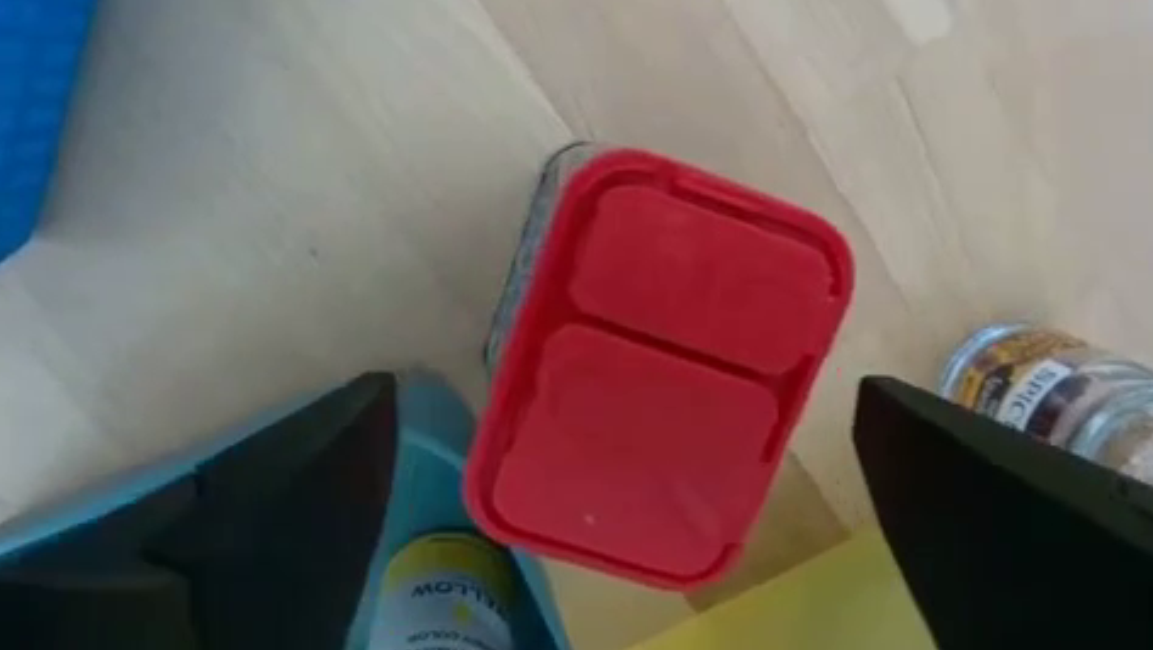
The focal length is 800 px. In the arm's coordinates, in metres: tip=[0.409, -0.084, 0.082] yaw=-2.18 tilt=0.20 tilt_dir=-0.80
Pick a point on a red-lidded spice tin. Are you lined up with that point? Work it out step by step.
Red-lidded spice tin: pixel (657, 359)
Spot straight below the gripper: (627, 386)
Gap right in the image ≈ 0.005 m
Gap up in the image ≈ 0.003 m
Image right, in the arm's axes = (cos(yaw), sin(yaw)) = (cos(-2.18), sin(-2.18)) = (-0.572, -0.820)
Image up, in the arm's axes = (-sin(yaw), cos(yaw)) = (0.820, -0.572)
Move = gap right × image right + gap up × image up = 0.005 × (-0.572, -0.820) + 0.003 × (0.820, -0.572) = (0.000, -0.006) m
Target = tip + move = (0.409, -0.084) + (0.000, -0.006) = (0.409, -0.090) m
Distance to move = √(0.000² + (-0.006)²) = 0.006 m
Lined up (within 0.02 m)? 0.006 < 0.02, so yes
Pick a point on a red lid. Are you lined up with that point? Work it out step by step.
Red lid: pixel (516, 366)
Spot straight below the gripper: (627, 386)
Gap right in the image ≈ -0.017 m
Gap up in the image ≈ 0.003 m
Image right, in the arm's axes = (cos(yaw), sin(yaw)) = (cos(-2.18), sin(-2.18)) = (-0.572, -0.820)
Image up, in the arm's axes = (-sin(yaw), cos(yaw)) = (0.820, -0.572)
Move = gap right × image right + gap up × image up = -0.017 × (-0.572, -0.820) + 0.003 × (0.820, -0.572) = (0.012, 0.012) m
Target = tip + move = (0.409, -0.084) + (0.012, 0.012) = (0.421, -0.072) m
Distance to move = √(0.012² + 0.012²) = 0.017 m
Lined up (within 0.02 m)? 0.017 < 0.02, so yes
